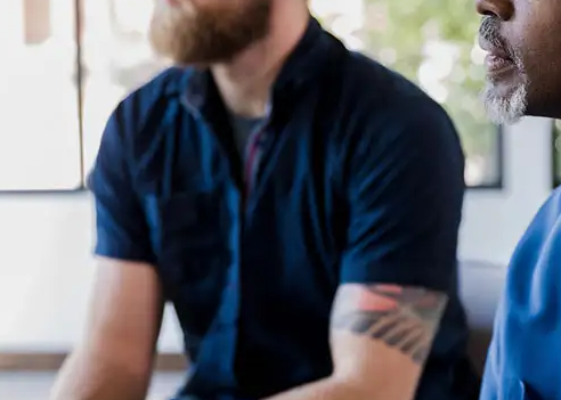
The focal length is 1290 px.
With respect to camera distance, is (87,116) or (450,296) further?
(87,116)

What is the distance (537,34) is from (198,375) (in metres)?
0.82

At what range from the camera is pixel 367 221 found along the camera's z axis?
5.55 ft

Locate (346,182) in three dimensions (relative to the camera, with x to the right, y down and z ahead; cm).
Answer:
(9, -2, 173)

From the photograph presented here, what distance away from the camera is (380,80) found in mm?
1753

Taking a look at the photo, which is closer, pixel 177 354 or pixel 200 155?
pixel 200 155

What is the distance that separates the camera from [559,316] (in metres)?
1.31

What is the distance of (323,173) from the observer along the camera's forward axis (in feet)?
5.73

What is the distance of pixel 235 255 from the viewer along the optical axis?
178cm

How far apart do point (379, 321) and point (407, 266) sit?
84 millimetres

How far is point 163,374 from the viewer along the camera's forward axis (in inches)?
150

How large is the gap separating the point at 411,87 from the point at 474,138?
7.67 ft

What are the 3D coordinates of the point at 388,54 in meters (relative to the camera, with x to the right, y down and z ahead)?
(0.34, -0.46, 4.03)

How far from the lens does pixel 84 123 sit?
162 inches

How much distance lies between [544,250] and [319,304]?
51 centimetres

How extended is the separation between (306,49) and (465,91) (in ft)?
7.48

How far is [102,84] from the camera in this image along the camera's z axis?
4.10m

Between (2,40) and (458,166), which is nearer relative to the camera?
(458,166)

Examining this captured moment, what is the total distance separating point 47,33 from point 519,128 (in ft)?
4.95

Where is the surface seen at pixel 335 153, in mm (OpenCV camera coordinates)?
(74, -63, 1735)

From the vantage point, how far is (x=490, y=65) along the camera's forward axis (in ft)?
4.15
